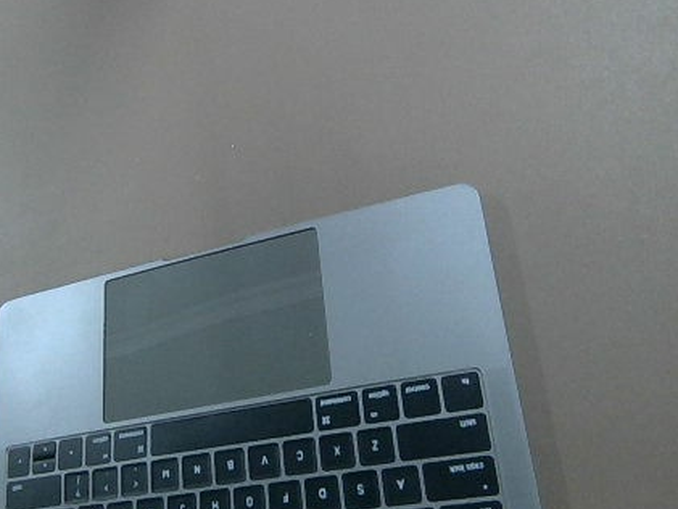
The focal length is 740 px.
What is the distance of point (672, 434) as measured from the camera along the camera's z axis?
1.034 ft

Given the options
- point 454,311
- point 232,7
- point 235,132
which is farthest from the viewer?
point 232,7

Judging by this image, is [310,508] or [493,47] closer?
[310,508]

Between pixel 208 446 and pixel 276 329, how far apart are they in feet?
0.23

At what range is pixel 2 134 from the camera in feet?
1.70

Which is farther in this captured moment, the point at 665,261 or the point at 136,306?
the point at 136,306

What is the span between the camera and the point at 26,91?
52.5 cm

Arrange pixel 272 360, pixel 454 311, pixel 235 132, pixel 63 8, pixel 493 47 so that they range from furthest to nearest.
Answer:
pixel 63 8 → pixel 235 132 → pixel 493 47 → pixel 272 360 → pixel 454 311

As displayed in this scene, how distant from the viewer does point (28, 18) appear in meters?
0.55

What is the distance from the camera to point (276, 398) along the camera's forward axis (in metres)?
0.37

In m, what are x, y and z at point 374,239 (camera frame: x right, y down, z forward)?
(0.018, -0.008, 0.381)

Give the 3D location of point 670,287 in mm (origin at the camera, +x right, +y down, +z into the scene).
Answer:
(142, 14, 334)

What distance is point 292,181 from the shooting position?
0.42 metres

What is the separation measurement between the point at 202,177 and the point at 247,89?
6.1cm

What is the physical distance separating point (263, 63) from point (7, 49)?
0.23 m

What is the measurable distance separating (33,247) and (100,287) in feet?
0.25

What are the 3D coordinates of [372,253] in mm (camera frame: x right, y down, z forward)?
(17, 0, 378)

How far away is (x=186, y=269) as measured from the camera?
1.362ft

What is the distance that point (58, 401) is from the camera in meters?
0.42

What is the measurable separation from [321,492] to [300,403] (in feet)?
0.14

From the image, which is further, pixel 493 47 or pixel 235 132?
pixel 235 132

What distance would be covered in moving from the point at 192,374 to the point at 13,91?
280 millimetres

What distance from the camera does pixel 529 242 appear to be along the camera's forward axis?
36.1 centimetres
